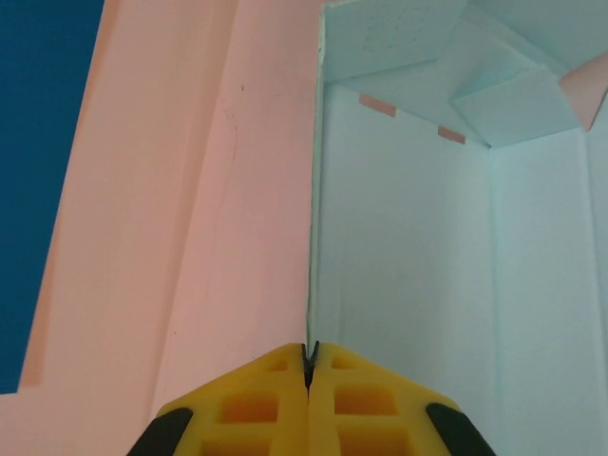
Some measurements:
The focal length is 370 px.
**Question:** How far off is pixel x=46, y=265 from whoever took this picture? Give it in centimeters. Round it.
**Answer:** 35

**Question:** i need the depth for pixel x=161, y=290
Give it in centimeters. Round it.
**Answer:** 42

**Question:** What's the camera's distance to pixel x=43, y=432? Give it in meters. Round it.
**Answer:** 0.36

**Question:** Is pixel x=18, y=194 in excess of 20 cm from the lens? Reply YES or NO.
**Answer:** YES.

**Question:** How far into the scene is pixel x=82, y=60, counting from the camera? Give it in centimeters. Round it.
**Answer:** 35

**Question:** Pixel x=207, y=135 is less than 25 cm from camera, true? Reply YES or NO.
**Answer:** NO.

